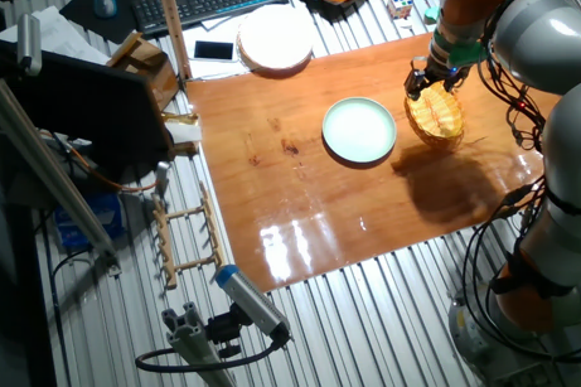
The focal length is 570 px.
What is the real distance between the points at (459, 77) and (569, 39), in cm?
49.7
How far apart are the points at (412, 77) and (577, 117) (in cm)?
56.6
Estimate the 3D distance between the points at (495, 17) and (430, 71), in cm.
23.3
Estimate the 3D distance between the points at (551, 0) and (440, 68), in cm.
36.6
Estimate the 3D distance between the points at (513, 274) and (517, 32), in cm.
39.4
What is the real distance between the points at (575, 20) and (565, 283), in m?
0.399
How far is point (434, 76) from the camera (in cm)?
124.8
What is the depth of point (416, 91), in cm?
128.0
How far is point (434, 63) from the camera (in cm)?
120.2
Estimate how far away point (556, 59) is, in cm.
81.9
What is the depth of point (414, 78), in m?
1.239
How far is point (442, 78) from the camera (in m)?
1.273
